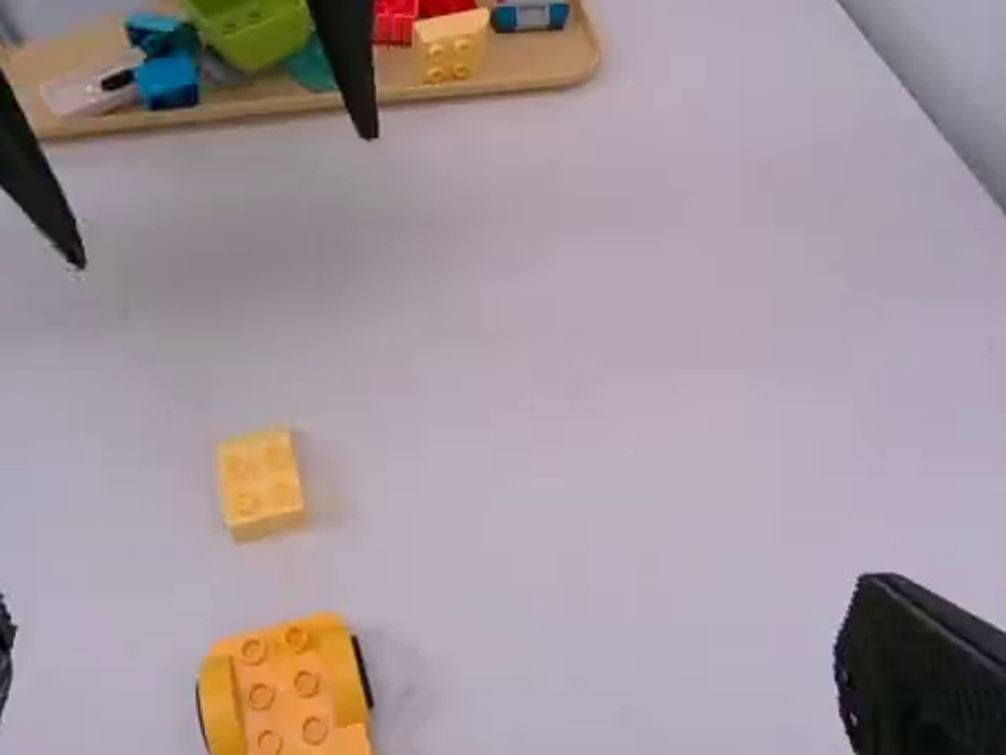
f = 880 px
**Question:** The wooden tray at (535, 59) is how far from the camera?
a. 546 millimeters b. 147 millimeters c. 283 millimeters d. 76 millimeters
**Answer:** a

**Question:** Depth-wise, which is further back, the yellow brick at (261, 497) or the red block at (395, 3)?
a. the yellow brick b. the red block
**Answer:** b

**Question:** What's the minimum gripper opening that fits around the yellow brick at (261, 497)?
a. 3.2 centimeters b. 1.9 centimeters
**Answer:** a

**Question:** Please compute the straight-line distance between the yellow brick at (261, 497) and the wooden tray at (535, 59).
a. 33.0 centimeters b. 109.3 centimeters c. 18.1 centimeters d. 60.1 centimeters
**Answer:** a

